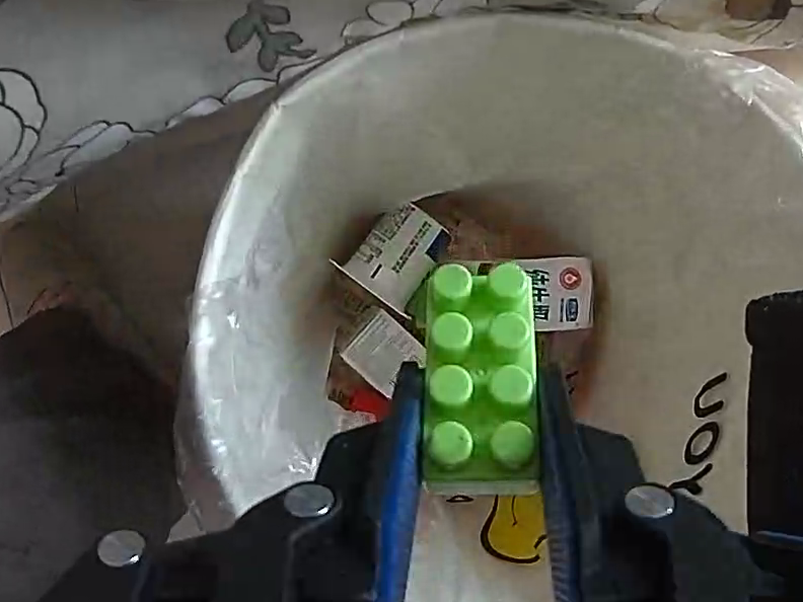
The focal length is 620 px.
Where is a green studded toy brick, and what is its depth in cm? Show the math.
Pixel: (481, 443)
Edge pixels: (426, 378), (535, 378)
Size in the image = 535 − 426 = 109 px
Real size ≈ 2.0 cm
Distance from the camera = focal length × real size ÷ size in the image = 620 × 2.0 ÷ 109 = 11.4 cm
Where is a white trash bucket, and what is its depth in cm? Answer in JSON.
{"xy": [707, 186], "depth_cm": 27.1}
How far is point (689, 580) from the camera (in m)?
0.063
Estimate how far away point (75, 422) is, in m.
0.240
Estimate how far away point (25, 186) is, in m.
0.138
